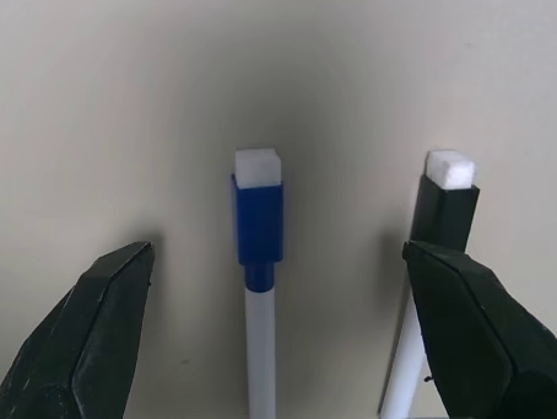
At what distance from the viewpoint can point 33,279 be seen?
0.136 m

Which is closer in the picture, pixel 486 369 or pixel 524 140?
pixel 486 369

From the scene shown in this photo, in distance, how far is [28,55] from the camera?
10.9 cm

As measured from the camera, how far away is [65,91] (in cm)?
11.4

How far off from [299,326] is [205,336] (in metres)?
0.032

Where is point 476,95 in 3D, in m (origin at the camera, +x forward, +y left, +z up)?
(0.138, -0.054, 0.031)

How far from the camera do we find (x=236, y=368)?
16.9 cm

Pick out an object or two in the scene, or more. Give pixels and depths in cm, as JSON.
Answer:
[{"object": "blue-capped pen", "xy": [259, 295], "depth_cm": 14.7}]

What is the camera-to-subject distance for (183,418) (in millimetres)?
176

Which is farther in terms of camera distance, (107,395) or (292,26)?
(292,26)

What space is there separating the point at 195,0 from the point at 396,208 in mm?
83

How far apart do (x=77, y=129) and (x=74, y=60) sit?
0.056 feet

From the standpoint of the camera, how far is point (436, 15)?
0.125 metres

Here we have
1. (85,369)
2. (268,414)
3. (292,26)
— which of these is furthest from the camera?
(268,414)

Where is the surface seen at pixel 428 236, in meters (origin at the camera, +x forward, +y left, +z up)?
(0.148, -0.044, -0.008)

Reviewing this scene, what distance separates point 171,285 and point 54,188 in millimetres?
45

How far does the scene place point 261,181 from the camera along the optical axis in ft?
0.425

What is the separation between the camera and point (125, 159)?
0.125m
